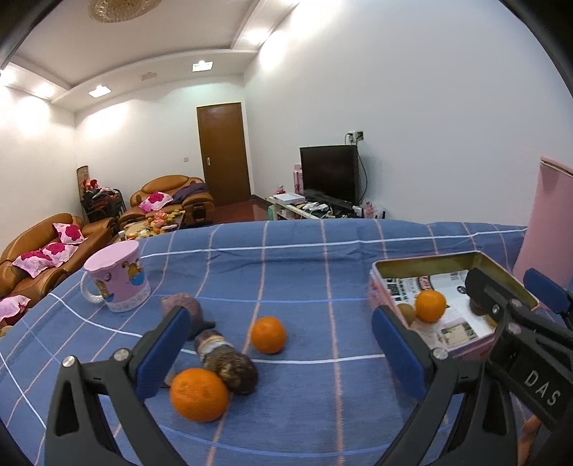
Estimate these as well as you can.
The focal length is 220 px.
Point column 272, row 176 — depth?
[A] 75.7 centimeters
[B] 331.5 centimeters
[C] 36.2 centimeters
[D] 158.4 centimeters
B
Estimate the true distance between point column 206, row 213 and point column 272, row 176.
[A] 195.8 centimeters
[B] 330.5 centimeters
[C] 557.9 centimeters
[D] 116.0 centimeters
D
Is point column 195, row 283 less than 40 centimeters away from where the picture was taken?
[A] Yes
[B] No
A
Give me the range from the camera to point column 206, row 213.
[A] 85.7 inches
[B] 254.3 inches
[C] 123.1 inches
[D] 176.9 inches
C
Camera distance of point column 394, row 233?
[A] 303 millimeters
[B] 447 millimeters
A
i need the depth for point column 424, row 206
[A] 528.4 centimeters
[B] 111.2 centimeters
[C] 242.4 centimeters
B
